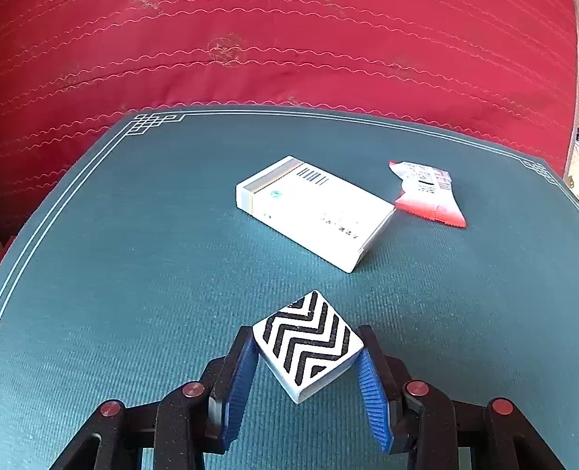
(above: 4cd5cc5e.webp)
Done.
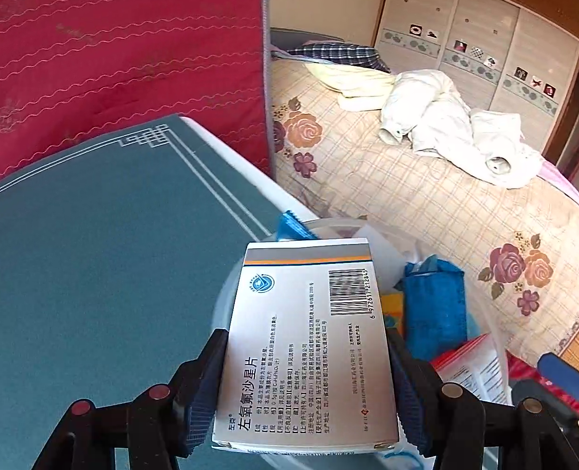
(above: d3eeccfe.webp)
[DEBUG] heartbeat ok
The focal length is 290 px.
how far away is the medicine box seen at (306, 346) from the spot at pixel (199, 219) That's roughly 213 mm.
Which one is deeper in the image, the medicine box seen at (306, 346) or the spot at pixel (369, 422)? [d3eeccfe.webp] That would be the medicine box seen at (306, 346).
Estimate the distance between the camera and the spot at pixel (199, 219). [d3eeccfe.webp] 284 mm, roughly.
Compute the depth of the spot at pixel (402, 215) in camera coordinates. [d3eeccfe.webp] Close to 836 mm.
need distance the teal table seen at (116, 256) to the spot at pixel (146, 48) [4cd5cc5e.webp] It's about 424 mm.
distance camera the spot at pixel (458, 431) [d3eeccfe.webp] Roughly 50 mm.
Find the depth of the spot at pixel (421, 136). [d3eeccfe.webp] Estimated at 826 mm.
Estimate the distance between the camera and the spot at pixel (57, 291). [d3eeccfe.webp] About 194 mm from the camera.
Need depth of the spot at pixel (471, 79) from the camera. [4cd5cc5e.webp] Maybe 459 mm.
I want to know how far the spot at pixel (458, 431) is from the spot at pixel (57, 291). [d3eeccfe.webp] My estimate is 285 mm.
